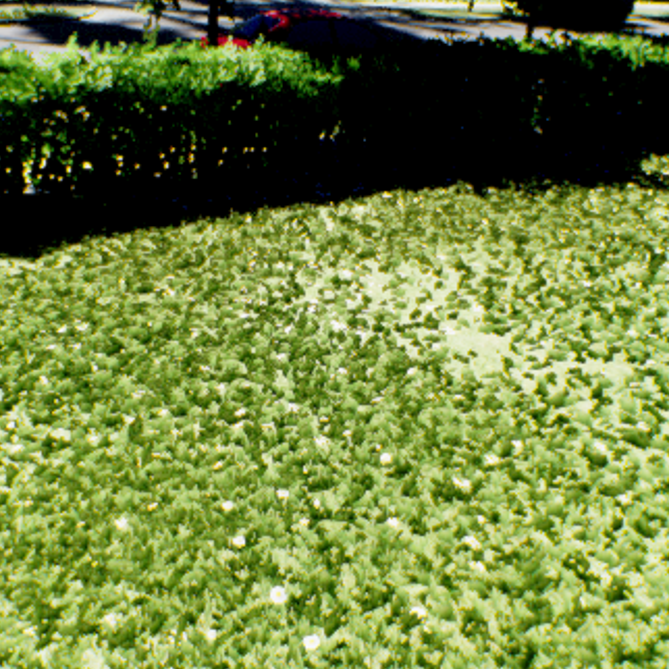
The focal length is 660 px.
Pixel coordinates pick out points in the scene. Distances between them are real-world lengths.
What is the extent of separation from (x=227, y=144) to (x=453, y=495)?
633 cm

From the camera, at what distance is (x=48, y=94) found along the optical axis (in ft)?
24.0

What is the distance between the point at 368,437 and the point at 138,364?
6.23 ft

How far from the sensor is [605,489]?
3.91 metres

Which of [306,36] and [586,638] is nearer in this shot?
[586,638]

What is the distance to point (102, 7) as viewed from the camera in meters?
20.8

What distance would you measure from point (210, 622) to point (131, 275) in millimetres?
4181

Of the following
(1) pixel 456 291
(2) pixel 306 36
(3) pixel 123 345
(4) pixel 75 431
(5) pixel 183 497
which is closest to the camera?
(5) pixel 183 497

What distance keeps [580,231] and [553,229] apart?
1.28 feet

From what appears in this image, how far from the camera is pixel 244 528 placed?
3628 mm

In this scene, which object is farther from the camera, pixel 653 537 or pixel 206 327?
pixel 206 327

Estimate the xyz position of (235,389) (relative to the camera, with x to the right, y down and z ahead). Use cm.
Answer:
(-72, 40, 474)

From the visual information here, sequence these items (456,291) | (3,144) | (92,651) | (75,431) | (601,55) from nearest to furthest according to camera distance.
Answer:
1. (92,651)
2. (75,431)
3. (456,291)
4. (3,144)
5. (601,55)

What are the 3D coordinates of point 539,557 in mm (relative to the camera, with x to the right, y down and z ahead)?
(1048, 1156, 3482)

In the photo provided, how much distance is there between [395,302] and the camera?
6236 mm

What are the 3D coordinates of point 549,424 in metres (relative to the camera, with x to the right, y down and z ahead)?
(1.44, 0.62, 4.58)

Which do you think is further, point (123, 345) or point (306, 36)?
point (306, 36)

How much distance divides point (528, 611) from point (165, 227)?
613cm

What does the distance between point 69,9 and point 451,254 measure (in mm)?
17858

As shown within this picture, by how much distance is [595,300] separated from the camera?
6349mm

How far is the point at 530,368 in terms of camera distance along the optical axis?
17.3 ft

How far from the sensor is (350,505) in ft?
12.4

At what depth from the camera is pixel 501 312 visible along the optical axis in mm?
6125
